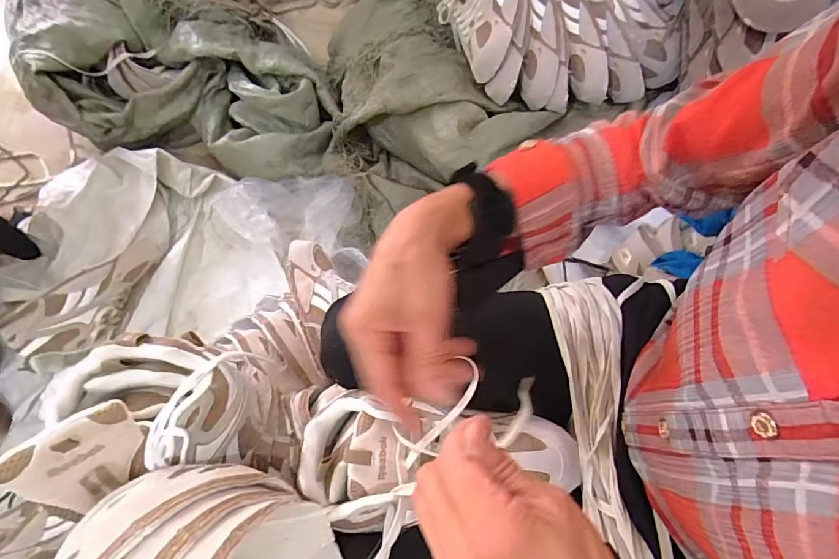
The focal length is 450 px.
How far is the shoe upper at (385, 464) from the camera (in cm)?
39.8
